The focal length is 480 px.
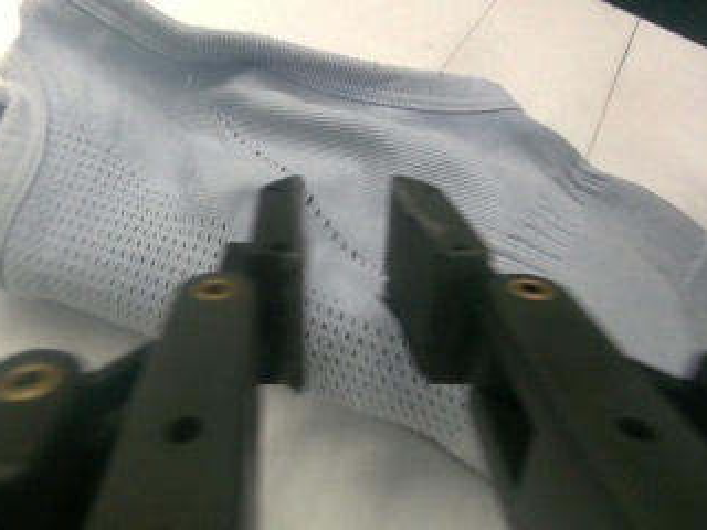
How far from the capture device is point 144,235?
12.5cm

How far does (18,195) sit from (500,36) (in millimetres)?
290

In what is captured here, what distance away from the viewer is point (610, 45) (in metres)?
0.33

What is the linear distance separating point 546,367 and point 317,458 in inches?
4.28

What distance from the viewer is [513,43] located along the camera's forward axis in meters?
0.31

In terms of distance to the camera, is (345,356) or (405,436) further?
(405,436)

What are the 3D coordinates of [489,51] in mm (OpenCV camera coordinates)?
(82, -130, 298)

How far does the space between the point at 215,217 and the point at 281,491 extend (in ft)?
0.28

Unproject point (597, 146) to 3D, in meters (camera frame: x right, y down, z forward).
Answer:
(0.134, -0.065, 0.276)

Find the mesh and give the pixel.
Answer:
[180,221]

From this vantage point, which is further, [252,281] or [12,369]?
[252,281]

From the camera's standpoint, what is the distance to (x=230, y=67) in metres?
0.18

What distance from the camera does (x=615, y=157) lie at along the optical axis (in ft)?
0.90

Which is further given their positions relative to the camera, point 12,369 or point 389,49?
point 389,49

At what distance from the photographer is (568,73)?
0.30 m

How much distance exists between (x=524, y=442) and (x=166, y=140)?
0.464 feet

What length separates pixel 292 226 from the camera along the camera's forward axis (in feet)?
0.32

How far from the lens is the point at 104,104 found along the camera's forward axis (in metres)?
0.15
